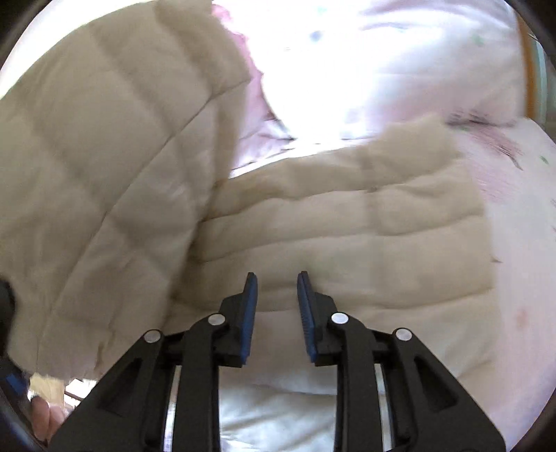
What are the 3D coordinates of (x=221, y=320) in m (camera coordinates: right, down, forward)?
(-0.021, 0.035, 0.072)

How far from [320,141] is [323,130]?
1.05 inches

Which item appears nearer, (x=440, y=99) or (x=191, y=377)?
(x=191, y=377)

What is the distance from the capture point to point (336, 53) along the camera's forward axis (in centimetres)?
22.7

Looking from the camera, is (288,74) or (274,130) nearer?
(288,74)

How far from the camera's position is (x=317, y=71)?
0.263 m

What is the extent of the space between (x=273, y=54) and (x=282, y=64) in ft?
0.088

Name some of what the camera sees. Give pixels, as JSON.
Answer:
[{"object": "jacket", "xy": [347, 226]}]

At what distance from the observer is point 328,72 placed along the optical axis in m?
0.257

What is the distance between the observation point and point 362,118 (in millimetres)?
287

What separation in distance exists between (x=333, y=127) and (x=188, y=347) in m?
0.357

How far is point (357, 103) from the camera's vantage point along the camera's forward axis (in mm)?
274

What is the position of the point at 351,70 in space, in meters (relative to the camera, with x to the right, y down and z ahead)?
(0.109, -0.232, 0.239)

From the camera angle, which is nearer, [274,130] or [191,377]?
[191,377]

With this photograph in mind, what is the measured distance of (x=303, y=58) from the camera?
0.256 metres

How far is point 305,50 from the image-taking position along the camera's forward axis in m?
0.244

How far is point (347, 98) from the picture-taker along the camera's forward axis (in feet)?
0.905

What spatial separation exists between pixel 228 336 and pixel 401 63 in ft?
1.166
